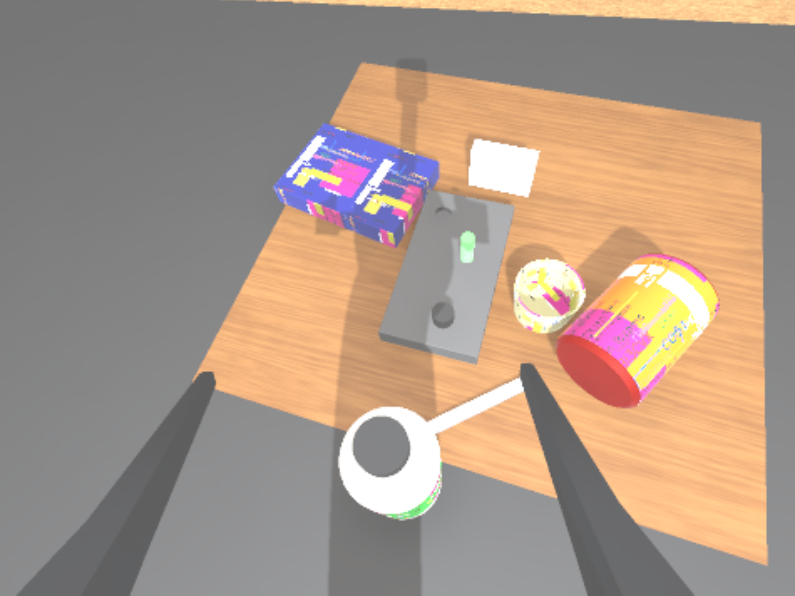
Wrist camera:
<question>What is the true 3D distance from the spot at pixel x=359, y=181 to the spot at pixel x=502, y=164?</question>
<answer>0.145 metres.</answer>
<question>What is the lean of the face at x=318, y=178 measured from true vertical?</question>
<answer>90°.</answer>
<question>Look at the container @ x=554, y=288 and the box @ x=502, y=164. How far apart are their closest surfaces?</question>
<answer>0.098 metres.</answer>
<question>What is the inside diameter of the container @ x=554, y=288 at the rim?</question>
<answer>0.054 metres.</answer>
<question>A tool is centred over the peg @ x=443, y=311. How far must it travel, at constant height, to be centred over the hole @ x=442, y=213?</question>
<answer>0.114 metres.</answer>
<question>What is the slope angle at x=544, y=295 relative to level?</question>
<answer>0°.</answer>
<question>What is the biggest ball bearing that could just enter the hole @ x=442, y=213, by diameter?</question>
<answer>0.016 metres.</answer>
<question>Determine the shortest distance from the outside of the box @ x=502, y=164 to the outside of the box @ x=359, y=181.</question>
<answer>0.033 metres.</answer>
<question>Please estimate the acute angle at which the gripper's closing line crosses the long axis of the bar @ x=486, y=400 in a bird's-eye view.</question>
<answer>23°.</answer>
